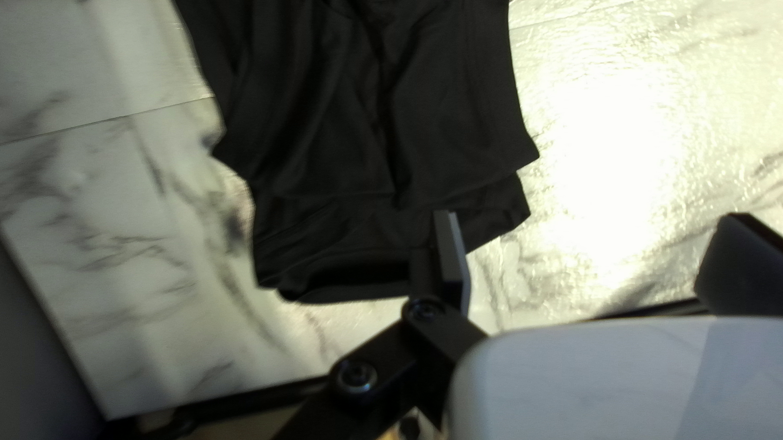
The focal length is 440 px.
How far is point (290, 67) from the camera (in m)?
0.36
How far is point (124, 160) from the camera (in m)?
0.40
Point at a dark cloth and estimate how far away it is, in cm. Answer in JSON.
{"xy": [376, 136], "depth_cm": 38.8}
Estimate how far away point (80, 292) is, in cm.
44.2
